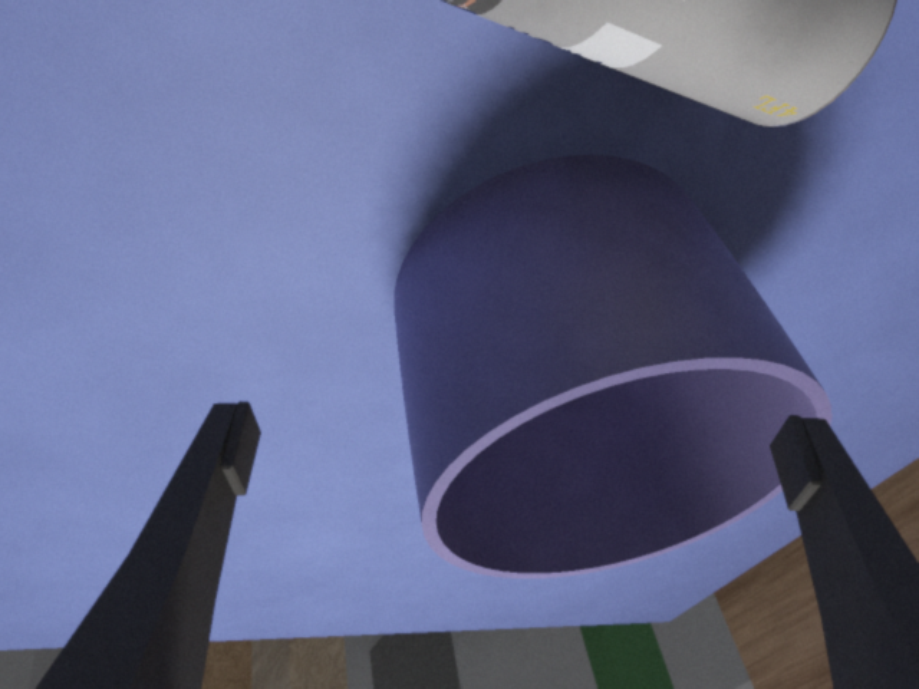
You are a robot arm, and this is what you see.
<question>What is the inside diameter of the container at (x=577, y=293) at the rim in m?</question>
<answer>0.127 metres.</answer>
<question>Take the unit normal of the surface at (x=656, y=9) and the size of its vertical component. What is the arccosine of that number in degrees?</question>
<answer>10°.</answer>
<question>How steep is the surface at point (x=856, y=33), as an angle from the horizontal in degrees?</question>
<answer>19°.</answer>
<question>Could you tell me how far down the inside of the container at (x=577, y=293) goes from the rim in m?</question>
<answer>0.092 metres.</answer>
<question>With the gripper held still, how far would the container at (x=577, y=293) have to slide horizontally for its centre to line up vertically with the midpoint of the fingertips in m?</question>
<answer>0.101 metres.</answer>
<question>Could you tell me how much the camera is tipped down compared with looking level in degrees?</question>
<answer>39°.</answer>
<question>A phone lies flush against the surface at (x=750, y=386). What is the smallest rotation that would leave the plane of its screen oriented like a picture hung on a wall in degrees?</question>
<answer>1°.</answer>
